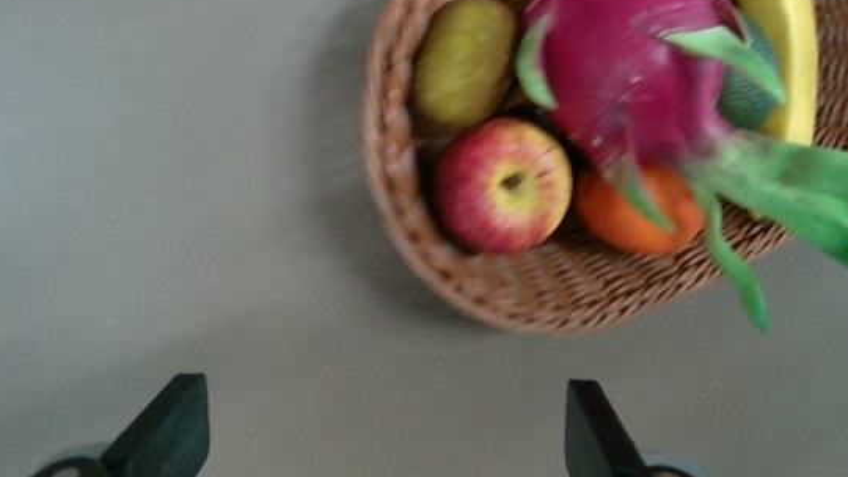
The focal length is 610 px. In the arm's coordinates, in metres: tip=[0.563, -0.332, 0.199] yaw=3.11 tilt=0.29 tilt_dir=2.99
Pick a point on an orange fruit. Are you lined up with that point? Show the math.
Orange fruit: at (606, 212)
Going straight down, the gripper lands at: (311, 252)
Error right in the picture: about 0.156 m
Error up in the picture: about 0.023 m
Picture right, in the arm's axes = (cos(yaw), sin(yaw)) = (cos(3.11), sin(3.11)) = (-1.000, 0.032)
Picture up, in the arm's axes = (-sin(yaw), cos(yaw)) = (-0.032, -1.000)
Move = error right * picture right + error up * picture up = 0.156 * (-1.000, 0.032) + 0.023 * (-0.032, -1.000) = (-0.157, -0.018) m
Goal = tip + move = (0.563, -0.332) + (-0.157, -0.018) = (0.406, -0.350) m
Length of the move = sqrt((-0.157)^2 + (-0.018)^2) = 0.158 m
Lined up (within 0.02 m)? 0.158 >= 0.02, so no
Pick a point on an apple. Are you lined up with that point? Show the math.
Apple: at (503, 173)
Going straight down, the gripper lands at: (311, 252)
Error right in the picture: about 0.086 m
Error up in the picture: about 0.050 m
Picture right, in the arm's axes = (cos(yaw), sin(yaw)) = (cos(3.11), sin(3.11)) = (-1.000, 0.032)
Picture up, in the arm's axes = (-sin(yaw), cos(yaw)) = (-0.032, -1.000)
Move = error right * picture right + error up * picture up = 0.086 * (-1.000, 0.032) + 0.050 * (-0.032, -1.000) = (-0.088, -0.047) m
Goal = tip + move = (0.563, -0.332) + (-0.088, -0.047) = (0.475, -0.379) m
Length of the move = sqrt((-0.088)^2 + (-0.047)^2) = 0.100 m
Lined up (within 0.02 m)? 0.100 >= 0.02, so no
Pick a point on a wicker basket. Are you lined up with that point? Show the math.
Wicker basket: at (569, 286)
Going straight down, the gripper lands at: (311, 252)
Error right in the picture: about 0.141 m
Error up in the picture: about -0.022 m
Picture right, in the arm's axes = (cos(yaw), sin(yaw)) = (cos(3.11), sin(3.11)) = (-1.000, 0.032)
Picture up, in the arm's axes = (-sin(yaw), cos(yaw)) = (-0.032, -1.000)
Move = error right * picture right + error up * picture up = 0.141 * (-1.000, 0.032) + (-0.022) * (-0.032, -1.000) = (-0.140, 0.027) m
Goal = tip + move = (0.563, -0.332) + (-0.140, 0.027) = (0.423, -0.305) m
Length of the move = sqrt((-0.140)^2 + 0.027^2) = 0.143 m
Lined up (within 0.02 m)? 0.143 >= 0.02, so no
